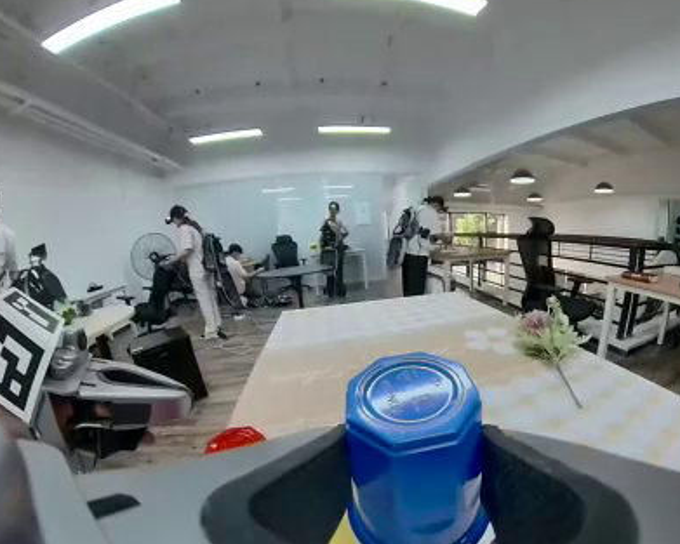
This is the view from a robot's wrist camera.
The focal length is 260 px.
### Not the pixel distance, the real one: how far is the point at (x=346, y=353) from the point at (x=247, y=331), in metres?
2.90 m.

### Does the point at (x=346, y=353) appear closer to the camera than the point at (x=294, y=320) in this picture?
Yes.

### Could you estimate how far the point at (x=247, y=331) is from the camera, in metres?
3.27 m.

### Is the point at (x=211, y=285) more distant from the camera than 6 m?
No.

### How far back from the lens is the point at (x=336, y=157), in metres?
4.89 m.

